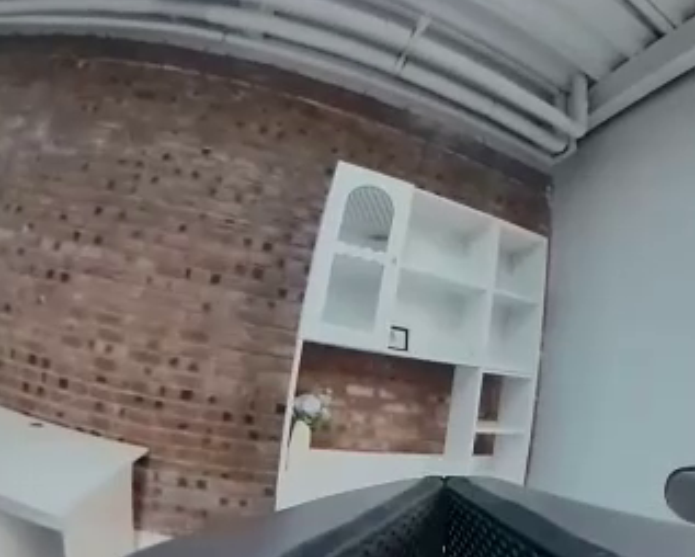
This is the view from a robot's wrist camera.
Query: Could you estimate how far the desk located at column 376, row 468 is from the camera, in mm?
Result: Its depth is about 1220mm.
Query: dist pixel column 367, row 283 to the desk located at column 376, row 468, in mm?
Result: The distance is about 751mm.
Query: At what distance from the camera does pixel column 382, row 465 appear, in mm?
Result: Estimated at 1231mm.
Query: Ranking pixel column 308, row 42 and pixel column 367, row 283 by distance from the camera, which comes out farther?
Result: It's pixel column 308, row 42.
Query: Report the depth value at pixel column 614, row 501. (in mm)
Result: Roughly 937mm.
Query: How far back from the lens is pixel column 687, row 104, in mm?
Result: About 958mm from the camera.
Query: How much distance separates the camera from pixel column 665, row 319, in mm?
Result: I'd estimate 957mm.
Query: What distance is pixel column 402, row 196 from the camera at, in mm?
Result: Roughly 1223mm.
